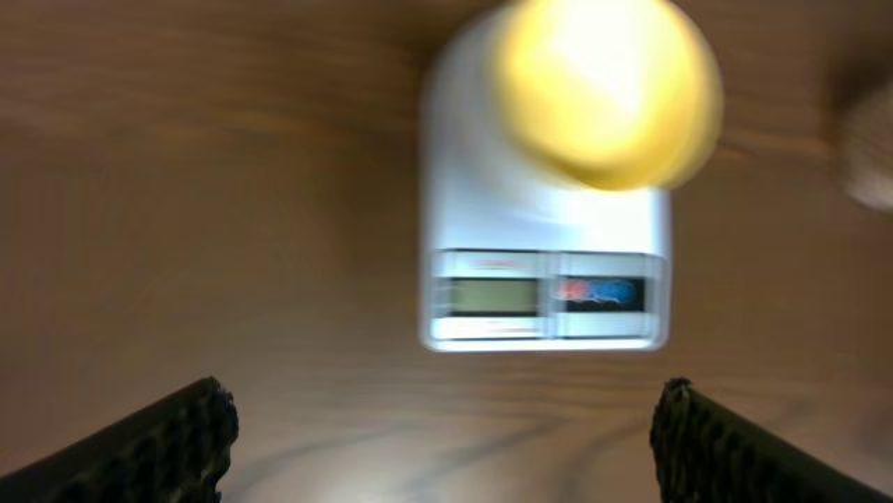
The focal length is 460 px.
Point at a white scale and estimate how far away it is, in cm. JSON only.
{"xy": [547, 250], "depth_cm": 28.1}
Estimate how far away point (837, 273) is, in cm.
34.0
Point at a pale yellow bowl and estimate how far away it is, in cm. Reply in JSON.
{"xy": [606, 76], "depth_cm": 26.7}
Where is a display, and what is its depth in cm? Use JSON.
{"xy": [482, 295], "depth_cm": 27.4}
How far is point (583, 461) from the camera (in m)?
0.292
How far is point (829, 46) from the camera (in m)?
0.364
